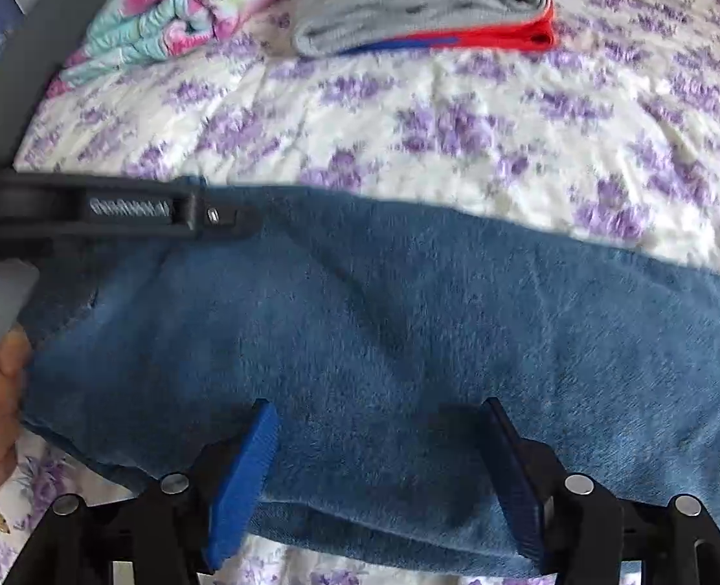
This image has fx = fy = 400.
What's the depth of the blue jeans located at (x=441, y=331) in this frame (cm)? 13.3
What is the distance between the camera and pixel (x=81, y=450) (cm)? 13.3
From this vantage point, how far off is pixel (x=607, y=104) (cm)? 23.1
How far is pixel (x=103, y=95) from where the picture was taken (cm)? 37.2
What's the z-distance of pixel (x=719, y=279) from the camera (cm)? 13.4
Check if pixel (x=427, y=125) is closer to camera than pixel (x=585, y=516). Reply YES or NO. NO
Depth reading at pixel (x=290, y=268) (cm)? 16.1
